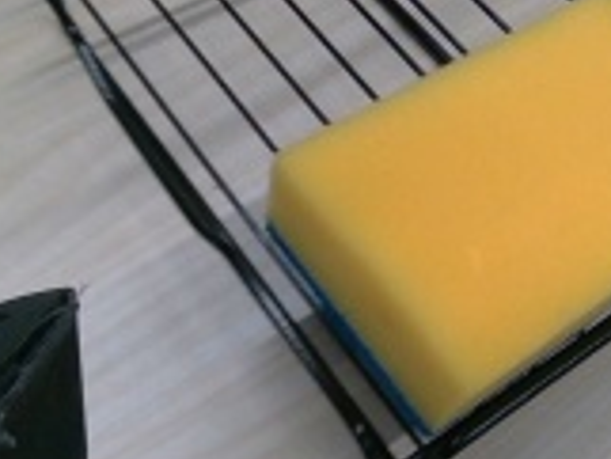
Distance, pixel <119, 290> to the sponge at pixel <525, 195>?
Answer:
11.9 cm
Relative to the camera, is the sponge at pixel <525, 195> nearer than pixel <294, 286>? (Y/N)
Answer:
Y
camera to pixel <457, 43> distance pls
Answer:
30.2 cm
Give the depth of pixel <347, 377> relative to the camera.
Answer:
23.1 cm
Camera distance of pixel <104, 324>?
Answer:
23.5 cm
distance camera pixel <347, 426>
Answer:
22.0 cm
What's the camera's distance to pixel <597, 419>?
Answer:
23.2 cm
